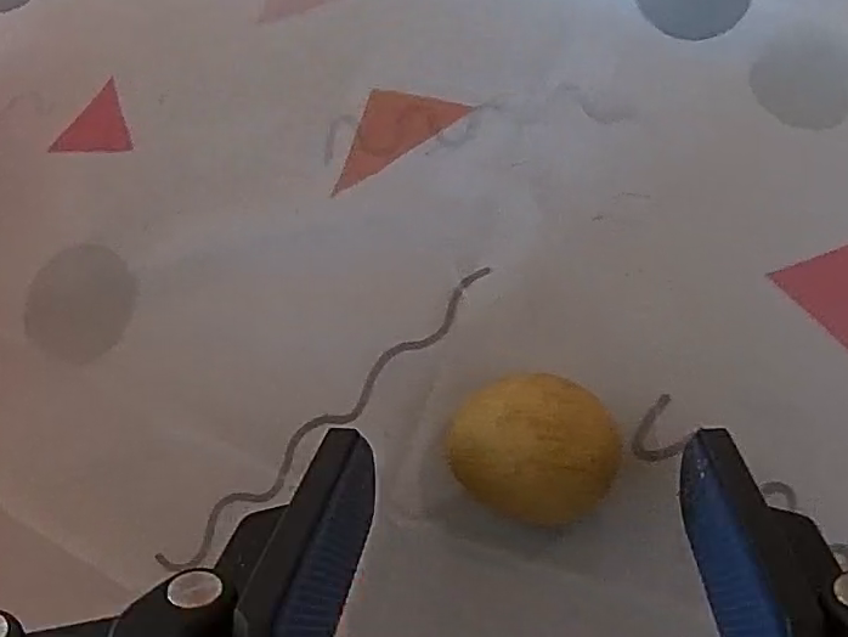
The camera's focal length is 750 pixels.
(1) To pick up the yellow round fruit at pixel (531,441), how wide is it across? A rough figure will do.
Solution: 3 centimeters wide.
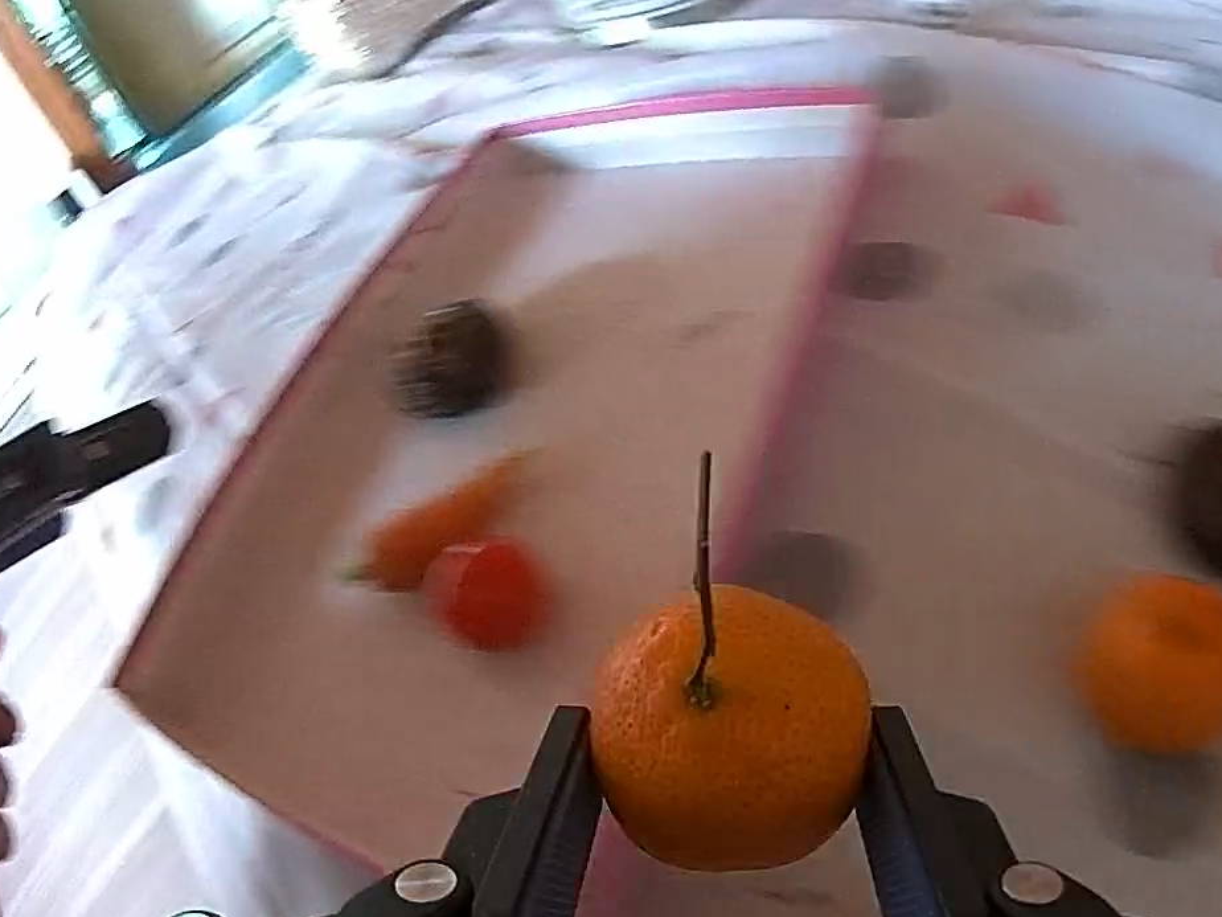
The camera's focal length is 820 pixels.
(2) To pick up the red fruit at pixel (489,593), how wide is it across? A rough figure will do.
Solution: 3 centimeters wide.
